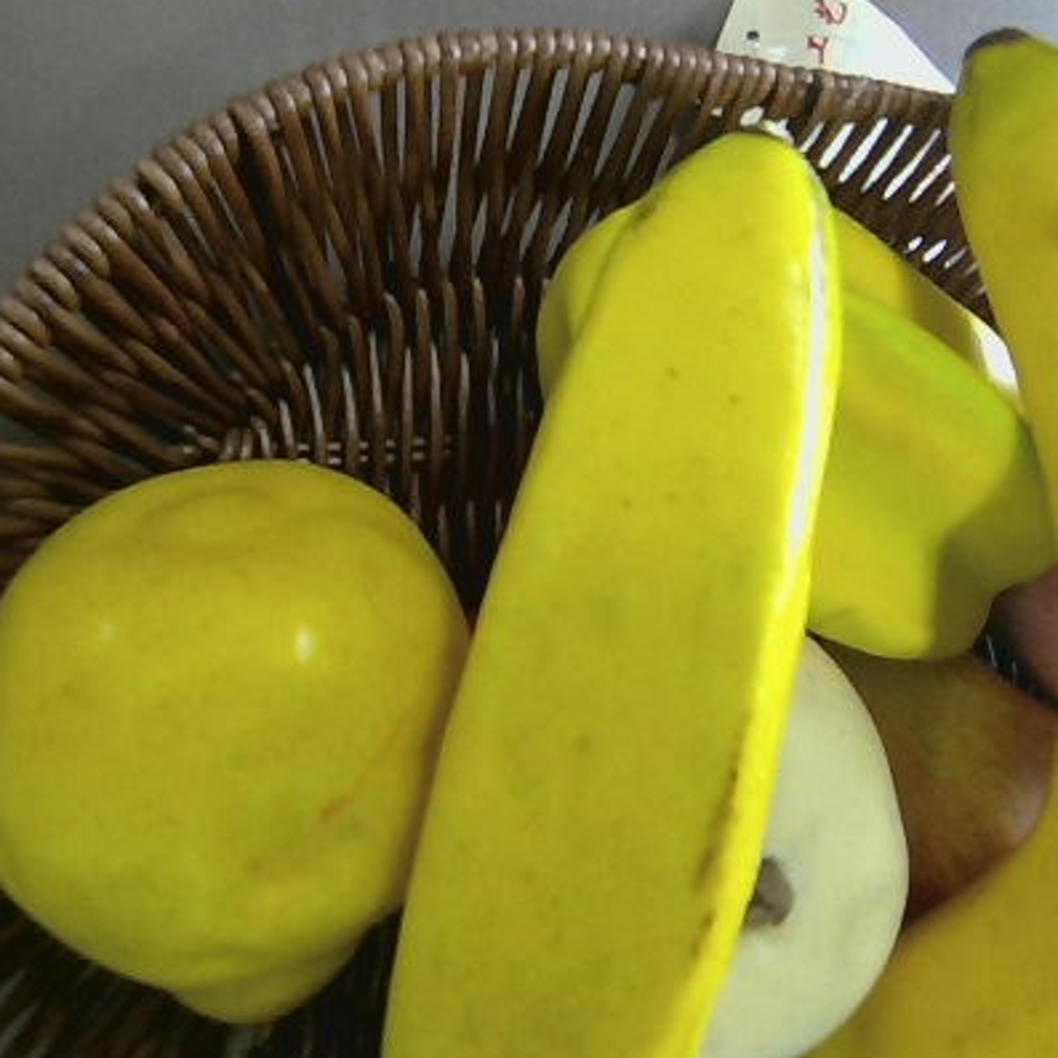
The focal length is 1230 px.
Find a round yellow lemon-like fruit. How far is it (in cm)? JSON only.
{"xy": [219, 659], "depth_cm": 14.9}
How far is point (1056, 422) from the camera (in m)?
0.188
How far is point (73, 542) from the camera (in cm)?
16.6
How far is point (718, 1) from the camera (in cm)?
25.7
